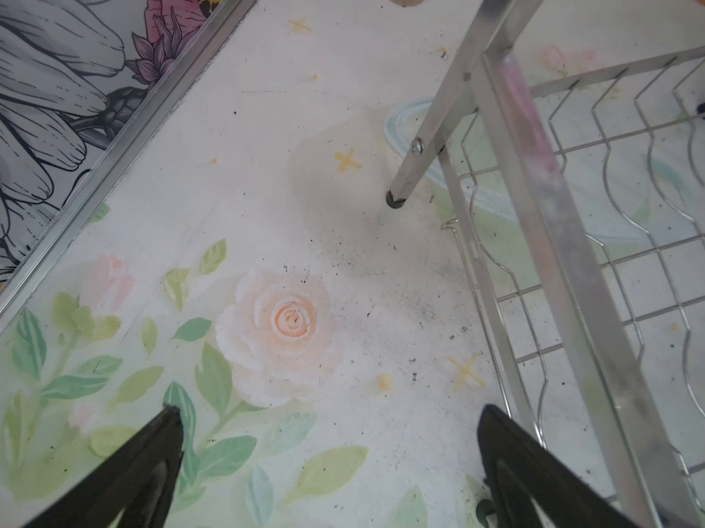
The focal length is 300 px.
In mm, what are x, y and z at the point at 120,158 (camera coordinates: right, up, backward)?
(-199, 85, -242)

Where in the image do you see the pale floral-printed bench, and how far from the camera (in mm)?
[285,135], 256 mm

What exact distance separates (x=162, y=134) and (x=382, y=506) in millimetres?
325

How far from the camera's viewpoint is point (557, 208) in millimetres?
116

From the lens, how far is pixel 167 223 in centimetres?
23.6

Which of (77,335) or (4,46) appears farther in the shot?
(77,335)

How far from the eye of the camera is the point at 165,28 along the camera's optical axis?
23.7 centimetres

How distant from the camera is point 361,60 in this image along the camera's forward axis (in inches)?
10.81

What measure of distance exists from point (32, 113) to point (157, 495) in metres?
0.246

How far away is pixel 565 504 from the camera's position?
67mm

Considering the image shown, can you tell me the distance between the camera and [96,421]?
20.6cm

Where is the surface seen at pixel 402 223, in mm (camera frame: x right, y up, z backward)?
(40, 32, -250)

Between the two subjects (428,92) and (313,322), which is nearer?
(313,322)

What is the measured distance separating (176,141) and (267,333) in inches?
6.86

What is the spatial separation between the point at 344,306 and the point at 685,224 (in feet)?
0.976

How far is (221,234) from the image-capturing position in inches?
9.32

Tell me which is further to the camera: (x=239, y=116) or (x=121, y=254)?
(x=239, y=116)

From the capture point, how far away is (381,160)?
0.259 meters
